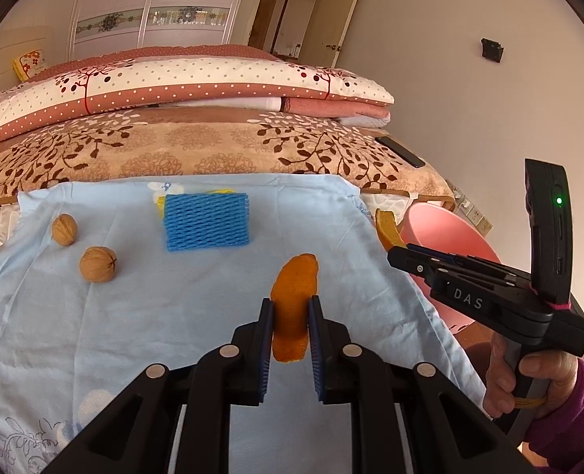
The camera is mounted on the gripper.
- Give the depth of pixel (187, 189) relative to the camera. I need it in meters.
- Close to 0.279 meters.
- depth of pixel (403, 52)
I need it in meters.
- The camera is 1.355 meters from pixel (403, 52).
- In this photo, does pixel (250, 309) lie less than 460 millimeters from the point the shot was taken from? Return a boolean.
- True
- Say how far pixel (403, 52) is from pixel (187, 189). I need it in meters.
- Around 2.026 meters.
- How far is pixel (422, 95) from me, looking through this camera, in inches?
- Looks like 52.1 inches.
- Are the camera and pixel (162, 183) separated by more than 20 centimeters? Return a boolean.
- True
